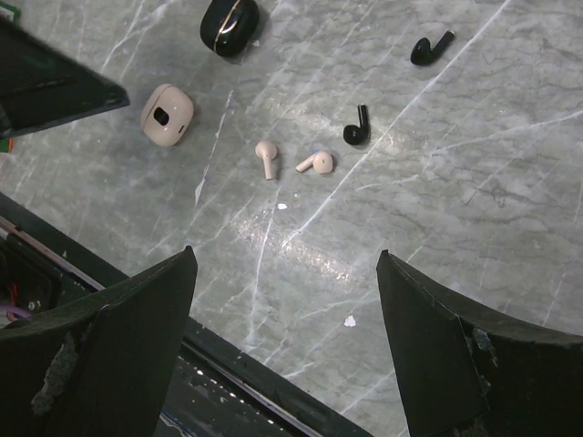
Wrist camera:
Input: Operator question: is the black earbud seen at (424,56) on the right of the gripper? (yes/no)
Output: Yes.
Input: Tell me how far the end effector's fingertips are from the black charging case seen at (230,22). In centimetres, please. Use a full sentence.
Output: The distance from the fingertips to the black charging case is 23.2 cm.
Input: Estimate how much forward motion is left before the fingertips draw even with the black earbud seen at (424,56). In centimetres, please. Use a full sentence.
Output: The approach depth from the fingertips to the black earbud seen at (424,56) is about 16.0 cm.
